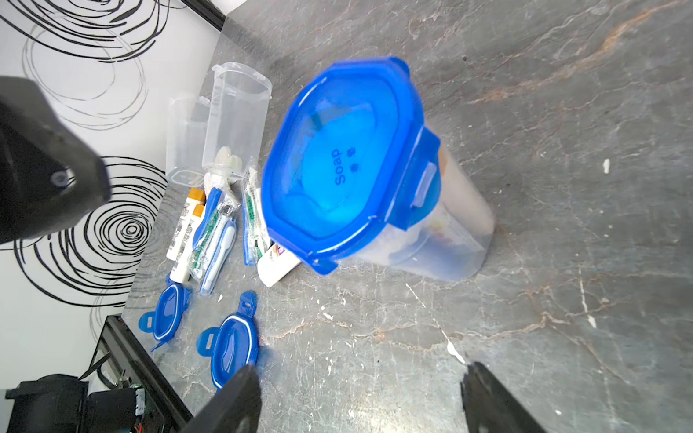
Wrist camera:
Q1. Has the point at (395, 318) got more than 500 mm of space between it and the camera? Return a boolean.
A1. false

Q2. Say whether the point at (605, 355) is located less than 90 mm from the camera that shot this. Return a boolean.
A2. false

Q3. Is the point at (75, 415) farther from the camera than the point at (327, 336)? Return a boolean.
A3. true

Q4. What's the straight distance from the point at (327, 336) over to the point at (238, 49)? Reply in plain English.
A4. approx 600 mm

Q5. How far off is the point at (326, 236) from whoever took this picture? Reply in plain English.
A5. 112 mm, roughly.

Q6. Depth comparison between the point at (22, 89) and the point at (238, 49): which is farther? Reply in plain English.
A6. It's the point at (238, 49).

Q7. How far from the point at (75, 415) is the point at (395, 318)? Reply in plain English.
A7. My estimate is 447 mm.

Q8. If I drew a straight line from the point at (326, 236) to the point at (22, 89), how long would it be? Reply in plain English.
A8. ~139 mm

